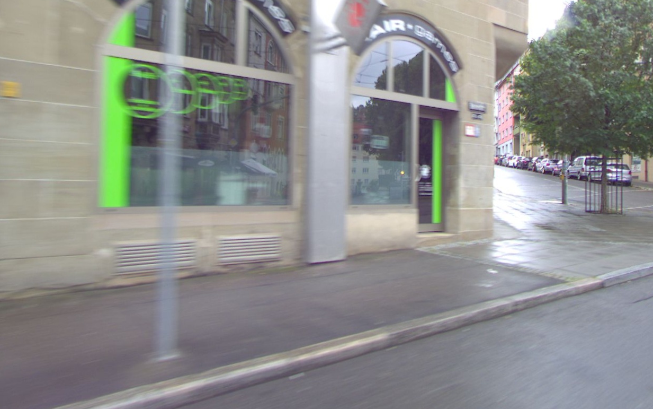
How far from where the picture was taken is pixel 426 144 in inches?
391

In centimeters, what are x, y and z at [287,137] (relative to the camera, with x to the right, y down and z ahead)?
(-55, -92, 746)

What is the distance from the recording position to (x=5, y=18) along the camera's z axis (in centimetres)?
511

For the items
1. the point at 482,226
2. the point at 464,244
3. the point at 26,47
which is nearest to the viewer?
the point at 26,47

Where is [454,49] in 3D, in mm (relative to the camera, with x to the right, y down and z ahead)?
(2298, -2659, 9193)

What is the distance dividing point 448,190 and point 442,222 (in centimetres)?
58

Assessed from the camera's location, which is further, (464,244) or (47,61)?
(464,244)

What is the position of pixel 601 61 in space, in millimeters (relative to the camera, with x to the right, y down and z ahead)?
(7689, -3828, 14361)

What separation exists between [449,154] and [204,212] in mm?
5002

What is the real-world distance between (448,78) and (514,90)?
9.09 meters

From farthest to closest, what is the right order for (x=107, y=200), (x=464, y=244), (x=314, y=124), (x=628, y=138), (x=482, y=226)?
(x=628, y=138) > (x=482, y=226) > (x=464, y=244) > (x=314, y=124) > (x=107, y=200)

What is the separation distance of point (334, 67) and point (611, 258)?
4887 millimetres

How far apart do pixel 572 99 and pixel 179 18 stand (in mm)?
12714

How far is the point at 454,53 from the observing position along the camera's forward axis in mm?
9190

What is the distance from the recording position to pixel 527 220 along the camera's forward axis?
1287 centimetres

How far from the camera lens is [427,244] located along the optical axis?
8909 millimetres

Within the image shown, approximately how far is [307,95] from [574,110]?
1016 cm

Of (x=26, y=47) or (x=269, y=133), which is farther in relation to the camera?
(x=269, y=133)

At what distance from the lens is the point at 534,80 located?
15.6 meters

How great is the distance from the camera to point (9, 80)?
17.0 ft

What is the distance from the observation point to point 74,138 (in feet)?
18.2

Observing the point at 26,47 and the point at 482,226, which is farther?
the point at 482,226

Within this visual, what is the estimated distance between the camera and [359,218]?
8031 mm
